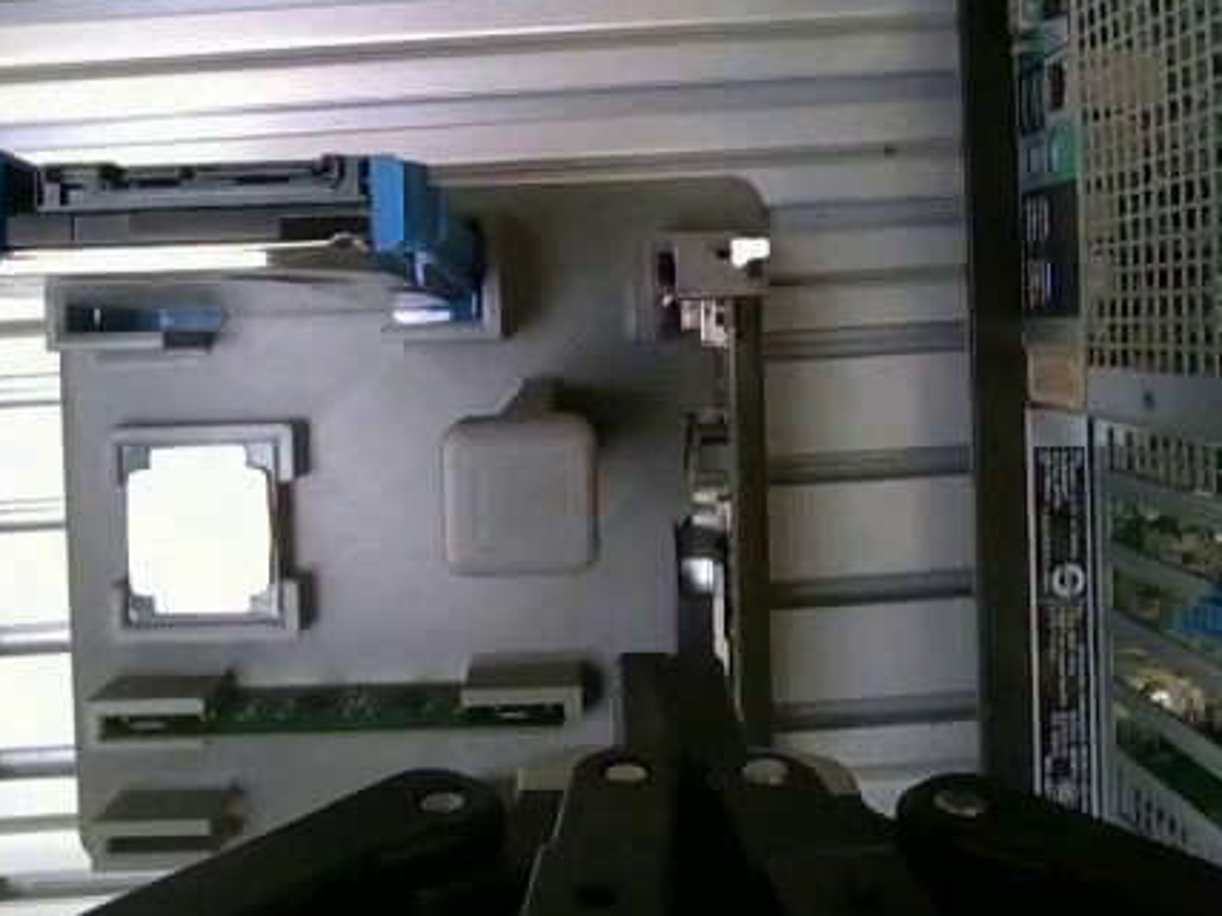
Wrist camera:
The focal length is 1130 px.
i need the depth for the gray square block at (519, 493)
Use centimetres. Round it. About 21 centimetres
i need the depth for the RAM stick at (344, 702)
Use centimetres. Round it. About 34 centimetres
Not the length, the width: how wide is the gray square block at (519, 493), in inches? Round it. About 1 inch
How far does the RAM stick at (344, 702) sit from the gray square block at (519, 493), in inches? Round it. About 6 inches
